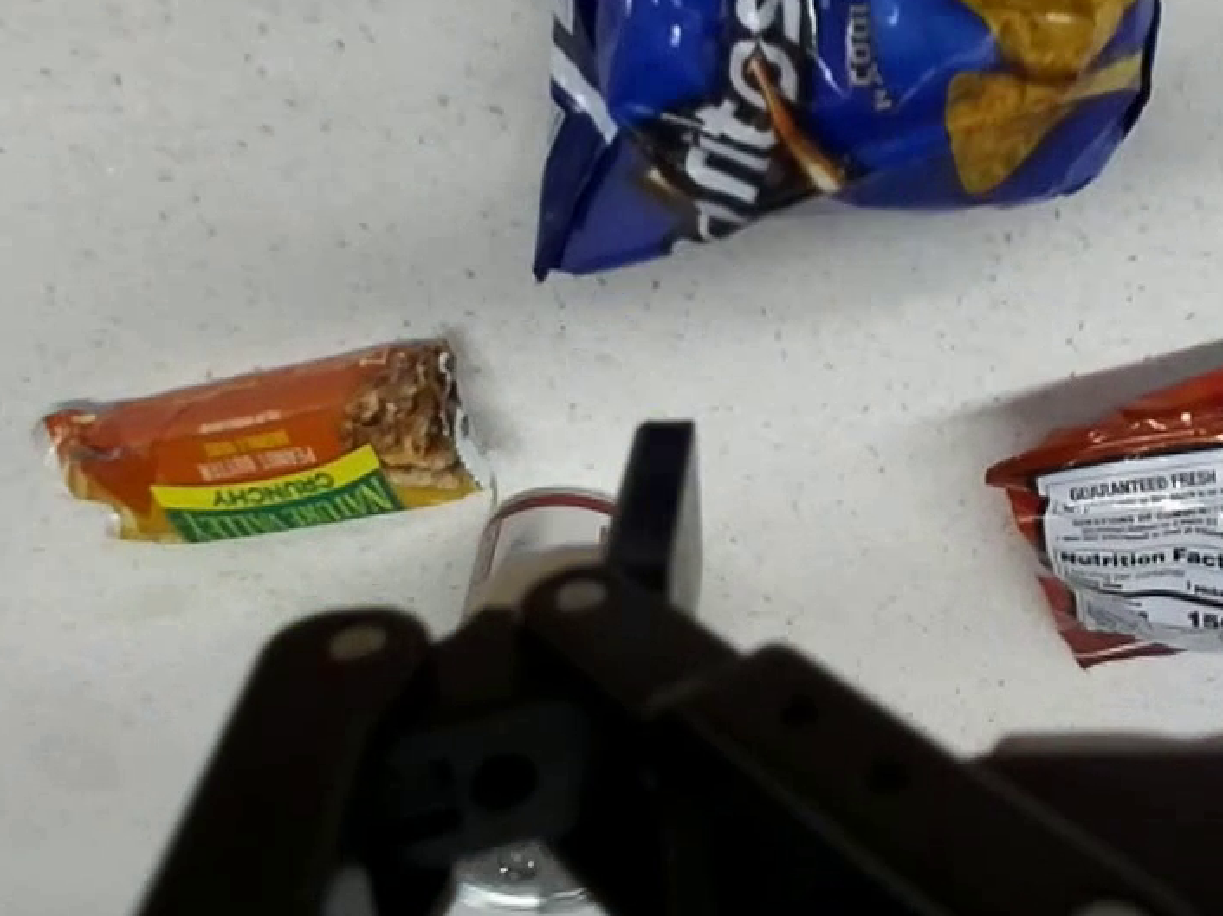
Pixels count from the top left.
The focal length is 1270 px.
Q: Before the grasp: does the orange granola bar fit within a 18 millimetres grip aperture?
A: no
Q: Distance, the red chip bag at (1152, 542) to the orange granola bar at (252, 447)? In millimetres, please.
A: 235
Q: What's the physical length of the orange granola bar? In millimetres, please.
A: 114
